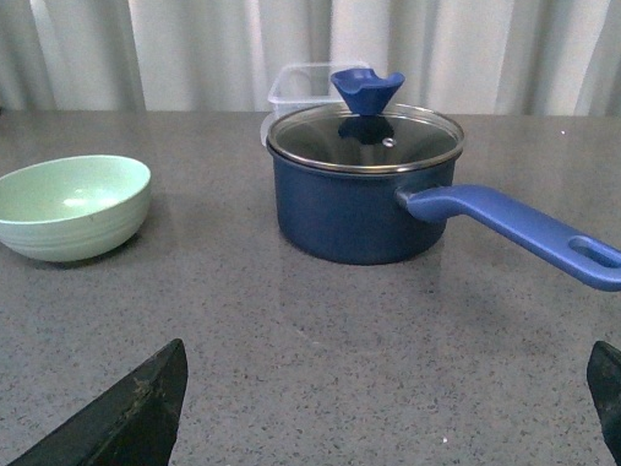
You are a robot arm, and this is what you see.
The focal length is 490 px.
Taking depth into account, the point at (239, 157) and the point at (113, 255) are 24.6 cm apart.
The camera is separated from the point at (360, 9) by 71.7 cm.
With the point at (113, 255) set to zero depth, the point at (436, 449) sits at -18.0 cm.
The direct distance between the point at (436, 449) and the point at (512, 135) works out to 54.6 cm.
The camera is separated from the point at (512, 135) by 68.1 cm.
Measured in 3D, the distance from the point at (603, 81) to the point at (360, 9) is 40.8 cm.
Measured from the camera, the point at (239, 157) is 63.2 cm away.
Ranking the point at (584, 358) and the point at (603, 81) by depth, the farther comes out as the point at (603, 81).
